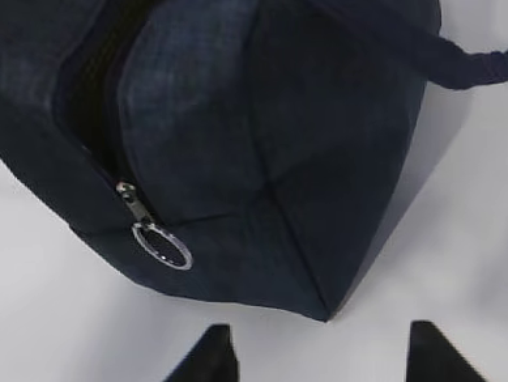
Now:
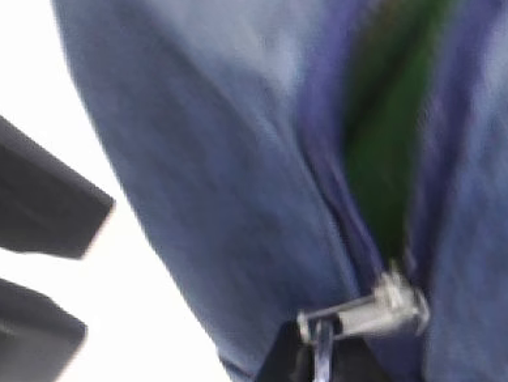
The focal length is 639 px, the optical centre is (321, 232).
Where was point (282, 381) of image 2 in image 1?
on the gripper
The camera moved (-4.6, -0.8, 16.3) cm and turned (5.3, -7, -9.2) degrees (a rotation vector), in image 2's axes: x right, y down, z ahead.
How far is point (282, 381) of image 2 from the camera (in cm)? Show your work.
In image 1: it moves with the camera, so can't triangulate
Depth by eye ~ 9.3 cm
